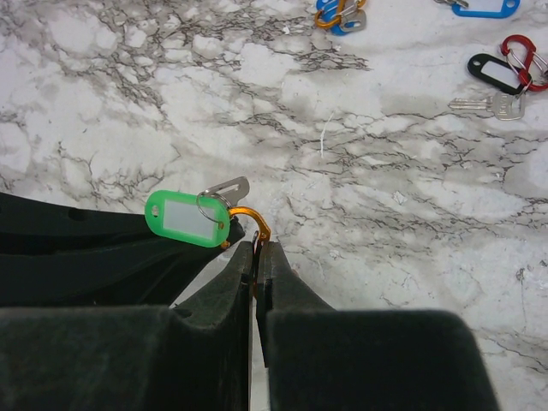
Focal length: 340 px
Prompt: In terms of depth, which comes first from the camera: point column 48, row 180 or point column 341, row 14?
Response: point column 341, row 14

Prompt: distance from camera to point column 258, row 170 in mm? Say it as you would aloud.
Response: three hundred five millimetres

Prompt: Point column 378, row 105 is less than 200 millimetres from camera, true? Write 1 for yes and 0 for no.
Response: 0

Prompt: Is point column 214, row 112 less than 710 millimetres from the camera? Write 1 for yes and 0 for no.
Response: 1

